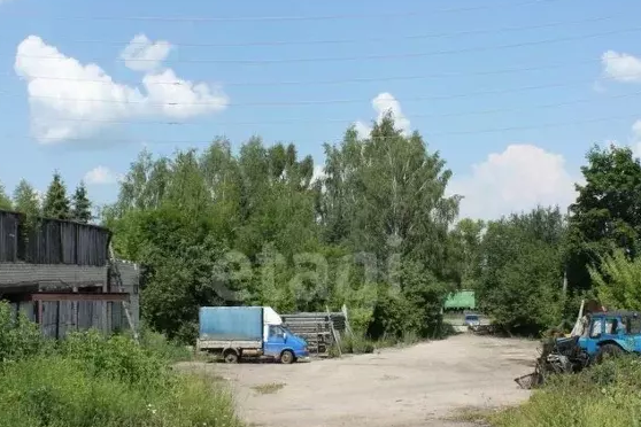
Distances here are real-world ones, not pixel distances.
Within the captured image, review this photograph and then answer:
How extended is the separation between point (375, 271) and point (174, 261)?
16.3m

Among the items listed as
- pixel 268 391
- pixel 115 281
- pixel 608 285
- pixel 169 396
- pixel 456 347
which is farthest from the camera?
pixel 456 347

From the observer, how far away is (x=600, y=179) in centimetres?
5331

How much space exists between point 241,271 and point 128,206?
24.2m

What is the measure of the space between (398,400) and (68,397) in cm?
1059

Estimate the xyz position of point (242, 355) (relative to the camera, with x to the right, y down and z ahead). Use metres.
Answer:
(-3.00, 5.50, 34.29)

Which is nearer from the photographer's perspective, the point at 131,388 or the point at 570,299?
the point at 131,388

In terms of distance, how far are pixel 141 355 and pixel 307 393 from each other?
8.31 meters

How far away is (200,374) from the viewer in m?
20.1

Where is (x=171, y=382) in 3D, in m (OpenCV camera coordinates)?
(-2.59, 2.95, 15.38)

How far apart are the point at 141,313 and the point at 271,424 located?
818 inches

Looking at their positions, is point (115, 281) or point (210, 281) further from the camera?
point (210, 281)

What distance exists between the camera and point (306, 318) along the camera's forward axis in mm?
38576

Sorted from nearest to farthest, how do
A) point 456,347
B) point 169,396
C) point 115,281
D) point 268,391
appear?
point 169,396
point 268,391
point 115,281
point 456,347

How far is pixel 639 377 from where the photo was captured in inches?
517

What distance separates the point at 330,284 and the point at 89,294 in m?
22.0

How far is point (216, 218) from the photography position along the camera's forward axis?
4443 centimetres

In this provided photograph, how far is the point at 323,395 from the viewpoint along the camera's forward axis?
2254 centimetres

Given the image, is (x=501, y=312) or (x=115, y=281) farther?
(x=501, y=312)

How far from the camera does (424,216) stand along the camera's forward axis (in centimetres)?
5279

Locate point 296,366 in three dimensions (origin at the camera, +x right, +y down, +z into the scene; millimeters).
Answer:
(-861, 5597, 32314)

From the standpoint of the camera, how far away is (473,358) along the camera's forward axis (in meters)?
36.4

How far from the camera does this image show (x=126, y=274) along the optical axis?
30.4 metres
